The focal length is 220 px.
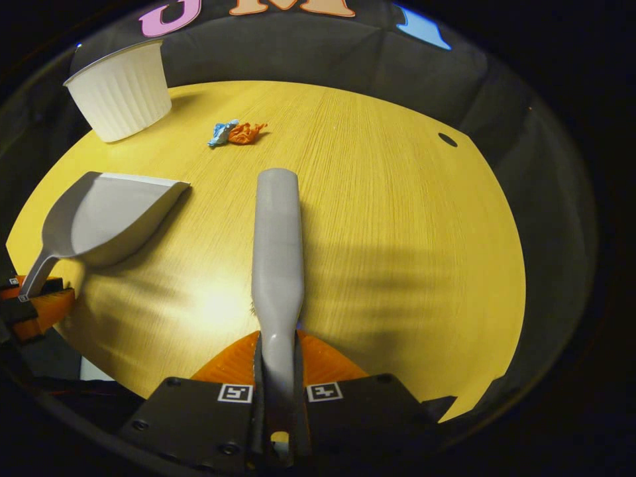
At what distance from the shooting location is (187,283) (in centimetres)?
16.3

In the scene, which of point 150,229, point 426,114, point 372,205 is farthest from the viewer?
point 426,114

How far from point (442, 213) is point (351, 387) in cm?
27.4

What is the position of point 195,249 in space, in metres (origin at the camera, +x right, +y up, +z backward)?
(-0.117, -0.012, -0.180)

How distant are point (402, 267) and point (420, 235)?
5.6 cm

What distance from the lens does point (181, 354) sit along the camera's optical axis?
0.427ft

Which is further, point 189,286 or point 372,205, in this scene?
point 372,205

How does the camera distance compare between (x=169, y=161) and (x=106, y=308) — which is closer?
(x=106, y=308)

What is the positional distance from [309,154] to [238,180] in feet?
0.347

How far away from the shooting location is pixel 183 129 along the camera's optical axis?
0.883ft

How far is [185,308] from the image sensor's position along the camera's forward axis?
0.152m

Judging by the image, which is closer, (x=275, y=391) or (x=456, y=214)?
(x=275, y=391)

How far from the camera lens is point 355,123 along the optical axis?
1.091 feet

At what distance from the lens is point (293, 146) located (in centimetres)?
27.2

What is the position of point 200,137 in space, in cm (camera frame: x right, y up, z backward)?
(-17.5, 18.5, -26.1)

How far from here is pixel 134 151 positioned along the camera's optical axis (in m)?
0.234

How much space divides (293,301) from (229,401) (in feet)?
0.261

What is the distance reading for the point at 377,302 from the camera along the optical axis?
18.7 centimetres

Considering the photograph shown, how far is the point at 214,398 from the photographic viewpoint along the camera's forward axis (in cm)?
5.3

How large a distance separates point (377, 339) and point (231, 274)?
15.1 centimetres

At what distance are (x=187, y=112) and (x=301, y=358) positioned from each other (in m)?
0.491

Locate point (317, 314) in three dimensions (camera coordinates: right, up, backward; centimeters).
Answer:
(0.1, -7.4, -17.3)

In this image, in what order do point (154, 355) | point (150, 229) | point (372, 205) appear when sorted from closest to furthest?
point (154, 355) → point (150, 229) → point (372, 205)
